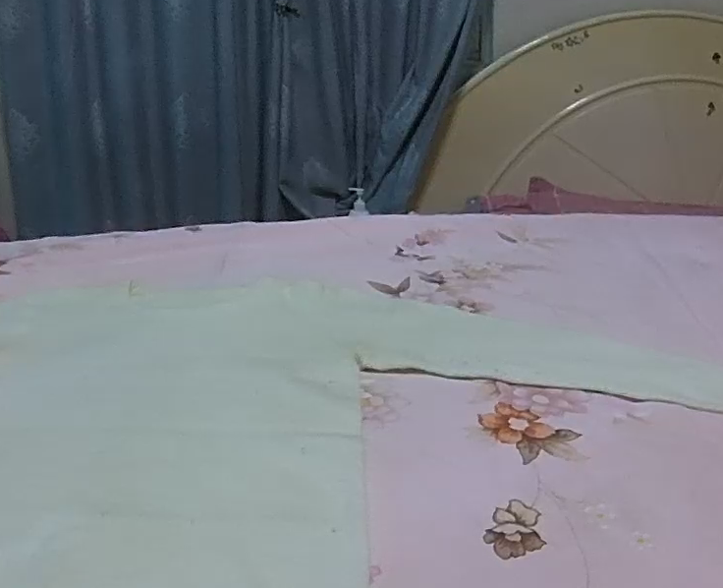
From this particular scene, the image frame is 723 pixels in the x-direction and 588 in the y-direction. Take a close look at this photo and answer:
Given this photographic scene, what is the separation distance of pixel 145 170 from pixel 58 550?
1.679 metres

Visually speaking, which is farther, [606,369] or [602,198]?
[602,198]

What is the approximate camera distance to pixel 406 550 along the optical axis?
16.21 inches

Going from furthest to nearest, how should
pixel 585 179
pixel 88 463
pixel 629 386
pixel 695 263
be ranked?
pixel 585 179 → pixel 695 263 → pixel 629 386 → pixel 88 463

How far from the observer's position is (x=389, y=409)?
563mm

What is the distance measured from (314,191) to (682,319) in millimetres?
1405

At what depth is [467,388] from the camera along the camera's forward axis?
0.595m

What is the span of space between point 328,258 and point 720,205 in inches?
67.05

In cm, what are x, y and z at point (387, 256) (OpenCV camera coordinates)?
(3.2, -4.6, 88.4)

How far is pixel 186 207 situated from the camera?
1.996 metres

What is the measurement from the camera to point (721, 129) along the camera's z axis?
2.013m

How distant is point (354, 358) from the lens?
64.3 cm

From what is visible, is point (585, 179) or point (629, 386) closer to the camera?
point (629, 386)

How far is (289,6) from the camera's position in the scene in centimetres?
181.1

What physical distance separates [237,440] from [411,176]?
1.541 meters

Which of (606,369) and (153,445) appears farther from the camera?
(606,369)

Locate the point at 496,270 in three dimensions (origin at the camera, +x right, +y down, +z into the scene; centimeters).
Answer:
(15.7, -2.9, 84.5)

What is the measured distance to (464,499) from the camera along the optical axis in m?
0.459

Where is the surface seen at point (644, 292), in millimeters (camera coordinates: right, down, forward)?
(322, -11, 791)

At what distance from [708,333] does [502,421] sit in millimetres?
301

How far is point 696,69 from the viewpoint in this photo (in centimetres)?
195.4

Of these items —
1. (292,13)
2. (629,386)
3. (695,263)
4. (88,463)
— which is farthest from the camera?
(292,13)

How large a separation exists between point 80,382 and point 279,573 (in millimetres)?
294
